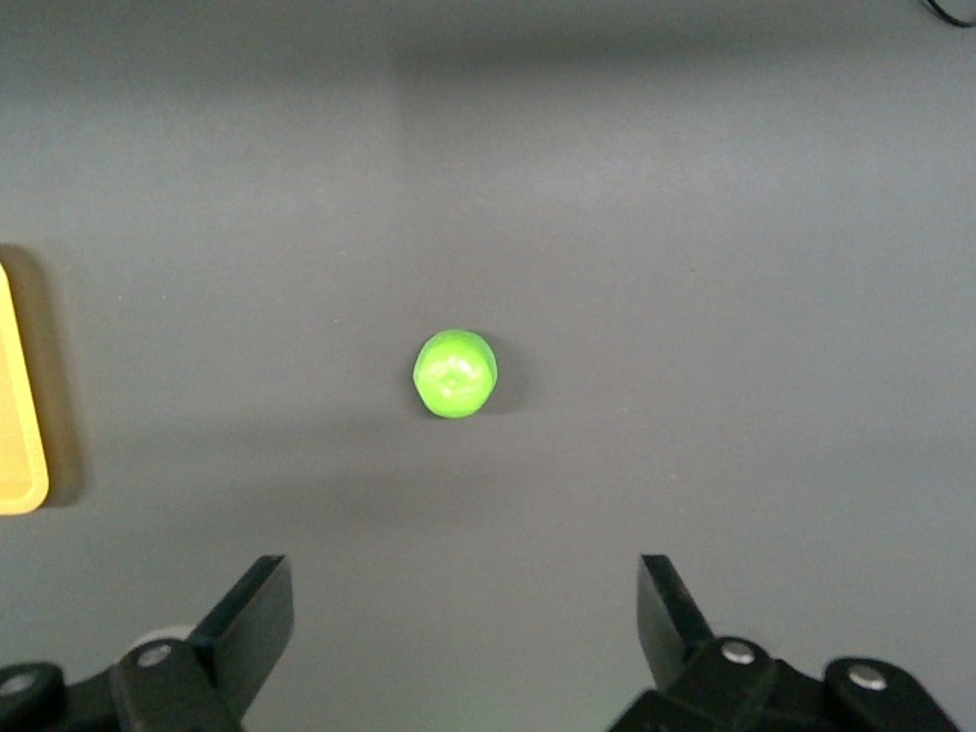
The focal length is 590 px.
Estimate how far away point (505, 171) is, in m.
0.531
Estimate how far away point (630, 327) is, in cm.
56.1
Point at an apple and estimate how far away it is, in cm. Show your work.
Location: (455, 375)
Opposite edges: (455, 330), (455, 418)
Apparent size = 418 - 330 = 88 px
True size ≈ 7.8 cm
Distance = focal length * true size / apparent size = 590 * 7.8 / 88 = 52.3 cm
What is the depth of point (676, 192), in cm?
53.5
